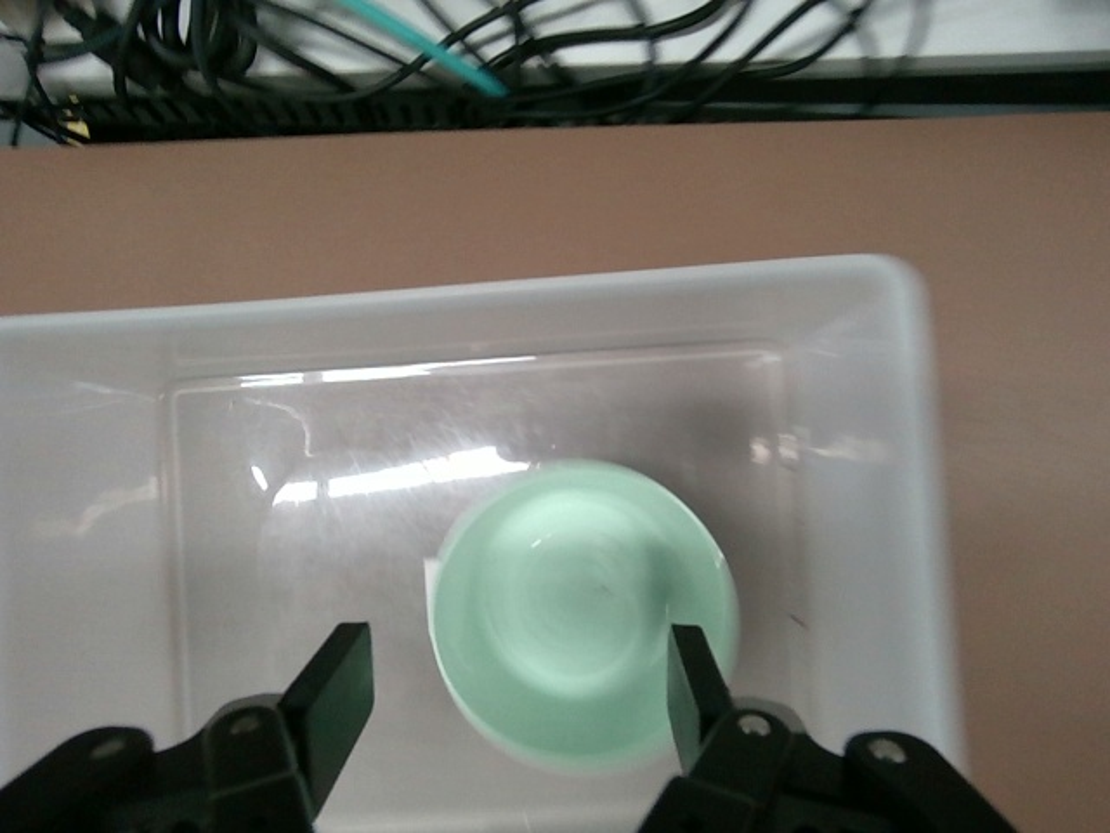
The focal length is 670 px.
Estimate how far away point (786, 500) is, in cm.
31.0
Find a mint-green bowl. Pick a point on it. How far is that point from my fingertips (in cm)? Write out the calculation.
Where the fingertips would meet: pixel (518, 678), depth ≈ 16.4 cm
Mint-green bowl: pixel (568, 573), depth ≈ 31.1 cm
Forward = object depth - fingertip depth = 31.1 - 16.4 = 14.7 cm
Right of the fingertips ≈ 1.4 cm
Down from the fingertips ≈ 0.7 cm
Distance = sqrt(forward^2 + right^2 + down^2) = sqrt(14.7^2 + 1.4^2 + 0.7^2) = 14.8 cm
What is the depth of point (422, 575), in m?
0.31
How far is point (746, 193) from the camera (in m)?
0.32
